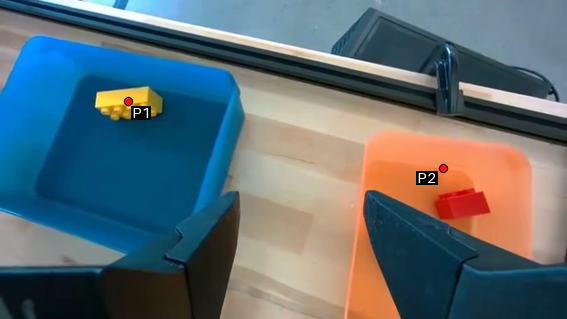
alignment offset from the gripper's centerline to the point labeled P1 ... Left: 182mm, up: 3mm.
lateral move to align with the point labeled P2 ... Right: 151mm.
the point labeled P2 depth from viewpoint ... 289mm.
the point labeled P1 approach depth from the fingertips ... 227mm.
